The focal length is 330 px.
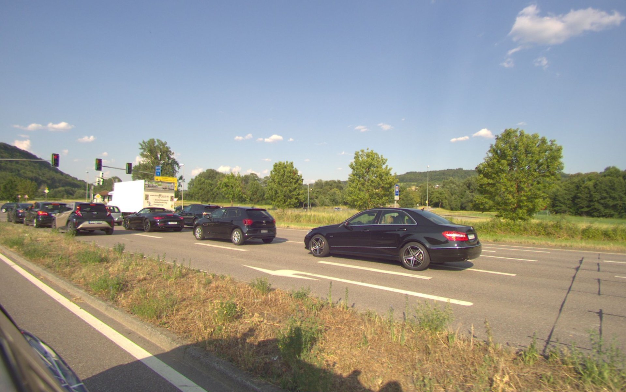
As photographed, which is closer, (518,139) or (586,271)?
(586,271)

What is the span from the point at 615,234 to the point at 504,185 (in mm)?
11466

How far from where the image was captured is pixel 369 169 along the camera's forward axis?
3766 centimetres

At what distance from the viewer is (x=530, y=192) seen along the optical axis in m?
26.6

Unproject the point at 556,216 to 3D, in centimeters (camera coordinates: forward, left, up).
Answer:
(1841, -1404, -121)

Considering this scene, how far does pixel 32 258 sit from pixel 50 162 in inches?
1326

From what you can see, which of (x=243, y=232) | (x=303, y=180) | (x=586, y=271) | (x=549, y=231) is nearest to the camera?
(x=586, y=271)

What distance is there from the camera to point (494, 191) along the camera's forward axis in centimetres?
2832

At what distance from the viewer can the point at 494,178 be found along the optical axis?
93.6ft

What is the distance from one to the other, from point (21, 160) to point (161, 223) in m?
25.9

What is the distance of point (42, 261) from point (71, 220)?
8.41 m

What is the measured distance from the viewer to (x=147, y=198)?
2571cm

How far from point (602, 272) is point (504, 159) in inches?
911

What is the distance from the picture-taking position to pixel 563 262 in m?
9.68

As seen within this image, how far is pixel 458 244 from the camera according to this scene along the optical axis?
692 cm

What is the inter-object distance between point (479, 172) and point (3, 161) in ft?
146

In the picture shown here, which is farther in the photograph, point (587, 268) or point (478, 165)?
point (478, 165)

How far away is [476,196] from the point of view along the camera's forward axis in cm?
2886

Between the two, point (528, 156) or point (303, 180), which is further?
point (303, 180)

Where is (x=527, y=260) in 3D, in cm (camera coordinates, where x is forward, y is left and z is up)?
(993, -668, -193)

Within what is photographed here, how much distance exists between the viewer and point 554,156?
25.8 meters

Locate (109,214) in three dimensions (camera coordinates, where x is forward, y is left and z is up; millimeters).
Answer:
(15148, 9249, -892)

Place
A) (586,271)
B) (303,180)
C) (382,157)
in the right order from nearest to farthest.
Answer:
(586,271) → (382,157) → (303,180)
